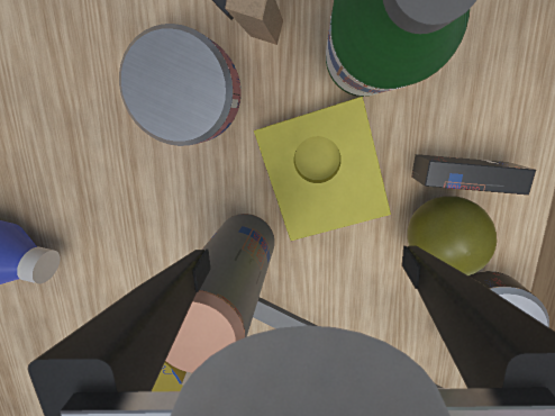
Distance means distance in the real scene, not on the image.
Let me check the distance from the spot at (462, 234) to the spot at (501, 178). 2 in
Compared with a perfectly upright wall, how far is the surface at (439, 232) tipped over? 47°
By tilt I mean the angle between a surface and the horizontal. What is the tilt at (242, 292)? 90°
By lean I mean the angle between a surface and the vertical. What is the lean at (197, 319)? 90°
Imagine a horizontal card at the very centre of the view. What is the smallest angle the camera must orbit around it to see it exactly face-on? 19°
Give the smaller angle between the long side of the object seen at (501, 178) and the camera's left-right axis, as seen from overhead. 3°
